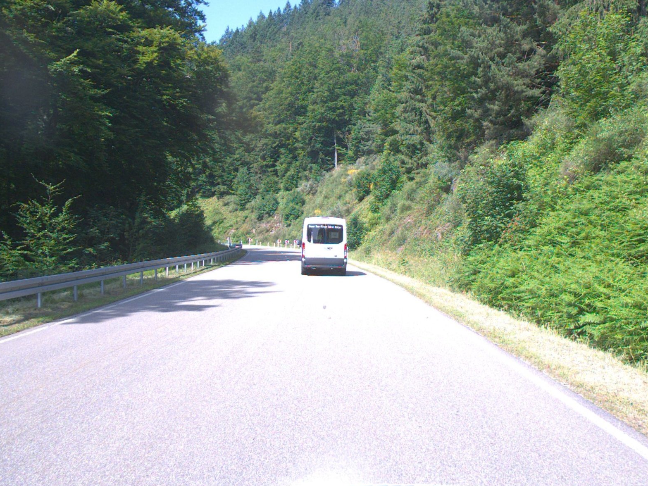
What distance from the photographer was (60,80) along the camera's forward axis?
2955cm

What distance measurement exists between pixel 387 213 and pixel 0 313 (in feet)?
160

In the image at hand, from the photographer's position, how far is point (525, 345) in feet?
31.7

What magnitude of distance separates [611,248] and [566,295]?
130 inches

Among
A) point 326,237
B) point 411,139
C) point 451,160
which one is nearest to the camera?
point 326,237

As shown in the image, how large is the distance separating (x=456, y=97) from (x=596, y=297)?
1734 inches

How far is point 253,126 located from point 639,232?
112 ft

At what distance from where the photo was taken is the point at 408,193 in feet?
213

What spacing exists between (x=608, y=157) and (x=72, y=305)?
15.6m

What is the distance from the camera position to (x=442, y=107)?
57.1m

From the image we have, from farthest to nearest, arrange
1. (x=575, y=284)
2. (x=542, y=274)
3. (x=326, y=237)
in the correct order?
1. (x=326, y=237)
2. (x=542, y=274)
3. (x=575, y=284)

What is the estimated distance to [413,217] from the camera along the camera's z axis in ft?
178

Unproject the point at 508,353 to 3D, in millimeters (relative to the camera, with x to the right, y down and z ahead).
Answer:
(2576, 1477, 9226)

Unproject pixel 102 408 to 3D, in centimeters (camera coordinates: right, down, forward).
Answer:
(-202, 144, 621)

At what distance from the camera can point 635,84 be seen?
29.8m

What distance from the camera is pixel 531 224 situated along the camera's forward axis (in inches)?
831

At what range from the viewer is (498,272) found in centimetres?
1908

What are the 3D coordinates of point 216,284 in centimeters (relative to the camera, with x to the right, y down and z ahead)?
(-358, 134, 2254)

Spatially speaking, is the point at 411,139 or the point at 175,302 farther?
the point at 411,139

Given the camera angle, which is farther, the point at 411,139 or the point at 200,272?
the point at 411,139

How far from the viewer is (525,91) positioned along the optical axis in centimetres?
4066

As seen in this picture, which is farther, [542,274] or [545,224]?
[545,224]

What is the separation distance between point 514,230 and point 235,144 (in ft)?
96.8
